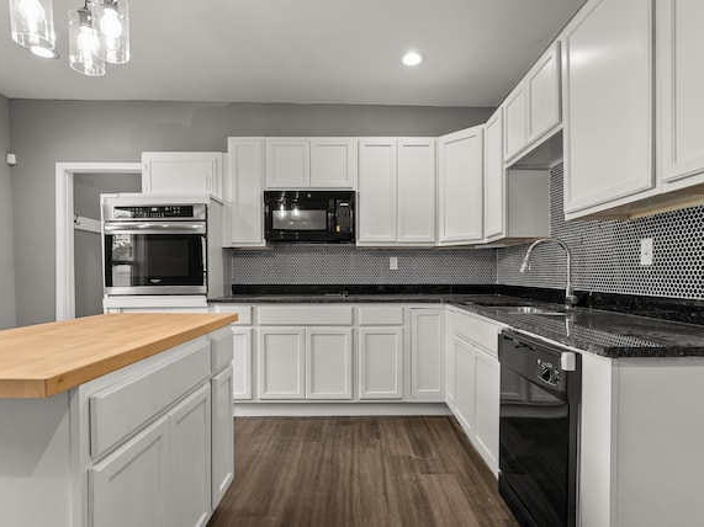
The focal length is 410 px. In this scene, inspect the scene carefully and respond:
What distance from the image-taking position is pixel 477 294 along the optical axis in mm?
3726

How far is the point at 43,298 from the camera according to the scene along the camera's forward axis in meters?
3.70

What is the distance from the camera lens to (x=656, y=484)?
1142 mm

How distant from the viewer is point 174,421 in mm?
1308

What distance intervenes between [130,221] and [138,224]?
73 millimetres

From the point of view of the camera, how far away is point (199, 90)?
3519mm

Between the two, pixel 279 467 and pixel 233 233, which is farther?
pixel 233 233

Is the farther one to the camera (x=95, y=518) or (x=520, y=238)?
(x=520, y=238)

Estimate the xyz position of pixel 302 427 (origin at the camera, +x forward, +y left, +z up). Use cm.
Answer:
(296, 36, -120)

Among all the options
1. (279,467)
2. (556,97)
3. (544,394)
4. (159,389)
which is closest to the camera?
(159,389)

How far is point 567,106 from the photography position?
189cm

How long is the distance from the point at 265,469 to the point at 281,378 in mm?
857

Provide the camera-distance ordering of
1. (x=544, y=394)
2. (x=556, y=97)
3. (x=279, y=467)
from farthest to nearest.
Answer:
(x=279, y=467) > (x=556, y=97) > (x=544, y=394)

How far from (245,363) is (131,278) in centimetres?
108

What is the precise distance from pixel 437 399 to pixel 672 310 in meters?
1.80

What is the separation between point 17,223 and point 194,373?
3402mm

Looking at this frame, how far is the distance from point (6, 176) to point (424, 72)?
378 cm

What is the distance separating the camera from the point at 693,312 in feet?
5.31

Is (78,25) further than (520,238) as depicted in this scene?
No

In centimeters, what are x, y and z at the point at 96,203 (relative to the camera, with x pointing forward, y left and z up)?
(494, 312, 73)

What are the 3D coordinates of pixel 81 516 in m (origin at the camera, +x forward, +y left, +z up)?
(0.86, 0.58, -0.54)

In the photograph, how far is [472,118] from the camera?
3.83 m

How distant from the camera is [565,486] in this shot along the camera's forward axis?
1325mm
